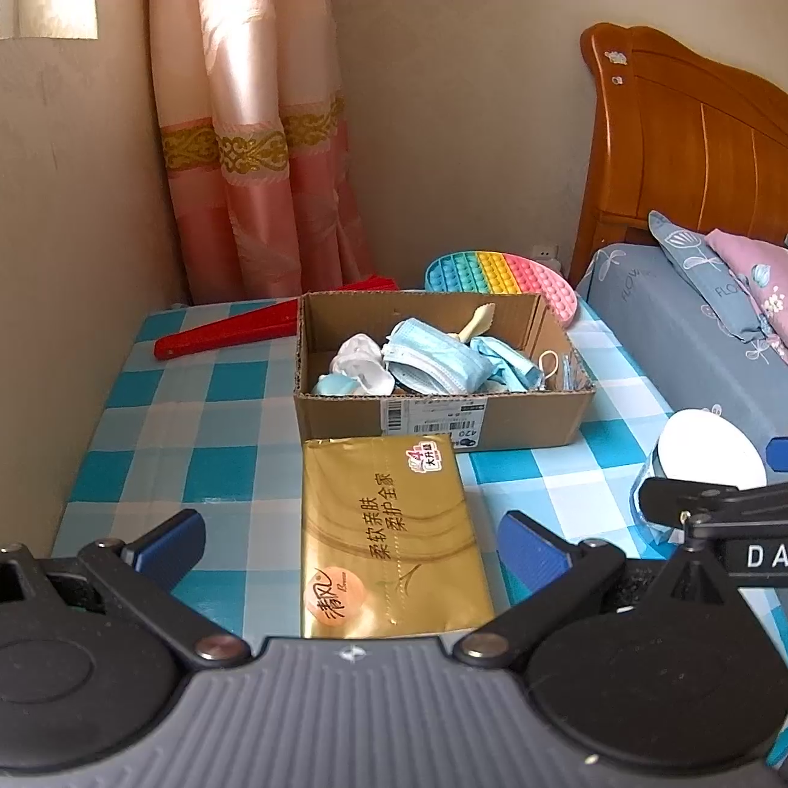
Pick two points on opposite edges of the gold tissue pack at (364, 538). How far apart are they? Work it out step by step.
True span ~ 9.2 cm
Endpoints: (302, 541), (474, 533)
Apparent span = sqrt((474 - 302)**2 + (541 - 533)**2) = 172 px
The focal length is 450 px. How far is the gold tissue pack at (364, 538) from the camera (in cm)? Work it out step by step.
Distance from the camera = focal length * true span / apparent span = 450 * 9.2 / 172 = 24.1 cm
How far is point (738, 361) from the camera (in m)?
0.624
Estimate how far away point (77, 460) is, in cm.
35.0
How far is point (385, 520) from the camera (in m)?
0.240
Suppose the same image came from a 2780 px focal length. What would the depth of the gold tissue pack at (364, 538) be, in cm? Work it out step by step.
Distance from the camera = focal length * true span / apparent span = 2780 * 9.2 / 172 = 148.7 cm
